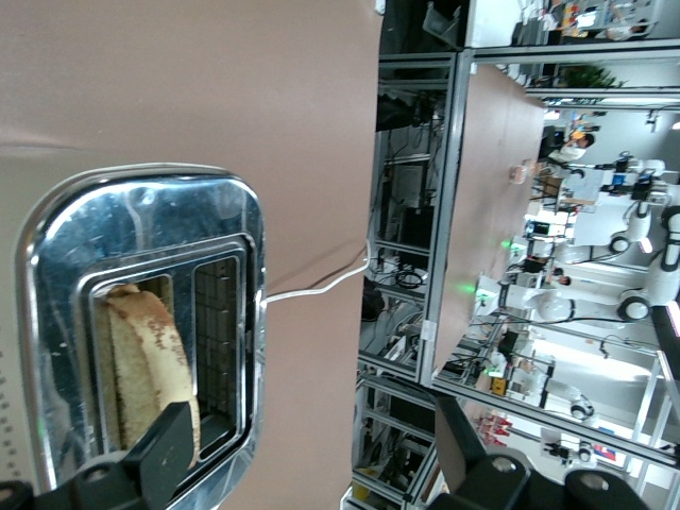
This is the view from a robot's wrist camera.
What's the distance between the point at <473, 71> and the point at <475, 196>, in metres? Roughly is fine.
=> Around 0.49 metres.
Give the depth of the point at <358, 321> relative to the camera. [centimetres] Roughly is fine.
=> It's about 89 centimetres away.
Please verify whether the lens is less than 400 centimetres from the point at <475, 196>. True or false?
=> True.
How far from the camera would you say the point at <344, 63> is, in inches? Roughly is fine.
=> Close to 26 inches.
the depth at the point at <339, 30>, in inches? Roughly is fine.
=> 25 inches.
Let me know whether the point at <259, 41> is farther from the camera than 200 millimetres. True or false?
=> True.
